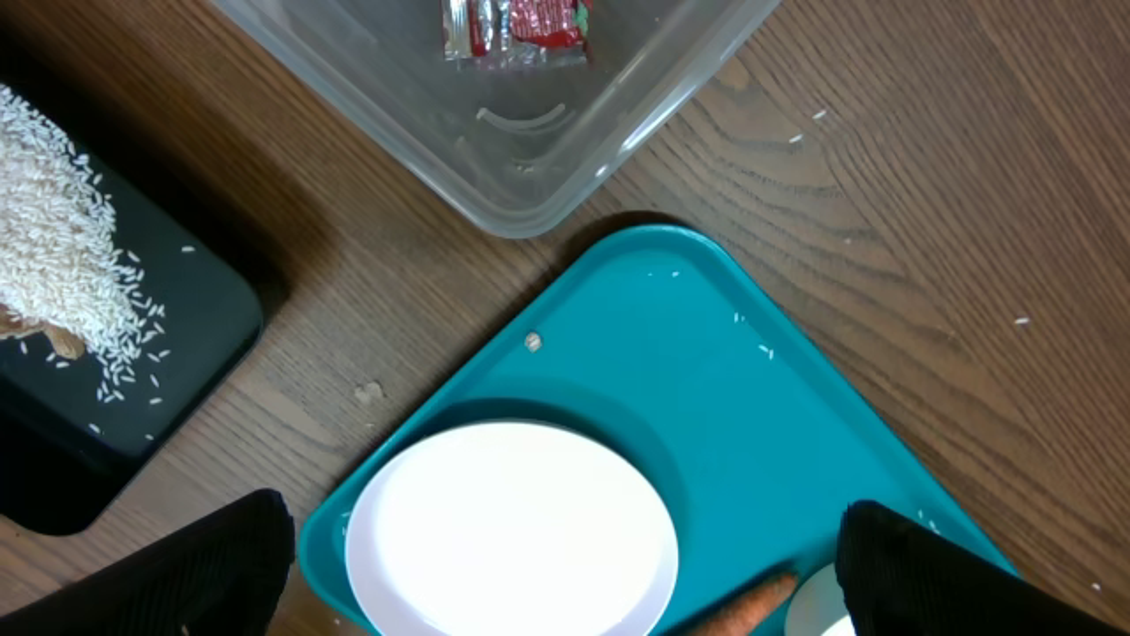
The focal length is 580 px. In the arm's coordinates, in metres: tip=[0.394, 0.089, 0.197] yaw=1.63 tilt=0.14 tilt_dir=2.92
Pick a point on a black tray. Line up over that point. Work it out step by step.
Black tray: at (67, 465)
Where the gripper would land: (549, 260)
Offset right in the picture ≈ -0.267 m
Offset up in the picture ≈ -0.116 m
Picture right, in the arm's axes = (cos(yaw), sin(yaw)) = (cos(1.63), sin(1.63)) = (-0.059, 0.998)
Picture up, in the arm's axes = (-sin(yaw), cos(yaw)) = (-0.998, -0.059)
Move = offset right × picture right + offset up × picture up = -0.267 × (-0.059, 0.998) + (-0.116) × (-0.998, -0.059) = (0.132, -0.260) m
Target = tip + move = (0.394, 0.089) + (0.132, -0.260) = (0.526, -0.171) m
Distance to move = √(0.132² + (-0.260)²) = 0.292 m
Lined up to begin with (within 0.02 m)? 0.292 ≥ 0.02, so no
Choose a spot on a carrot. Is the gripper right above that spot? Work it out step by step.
Carrot: at (747, 610)
Where the gripper would land: (549, 260)
Offset right in the picture ≈ 0.120 m
Offset up in the picture ≈ -0.209 m
Picture right, in the arm's axes = (cos(yaw), sin(yaw)) = (cos(1.63), sin(1.63)) = (-0.059, 0.998)
Picture up, in the arm's axes = (-sin(yaw), cos(yaw)) = (-0.998, -0.059)
Move = offset right × picture right + offset up × picture up = 0.120 × (-0.059, 0.998) + (-0.209) × (-0.998, -0.059) = (0.202, 0.132) m
Target = tip + move = (0.394, 0.089) + (0.202, 0.132) = (0.596, 0.221) m
Distance to move = √(0.202² + 0.132²) = 0.241 m
Lined up (within 0.02 m)? 0.241 ≥ 0.02, so no
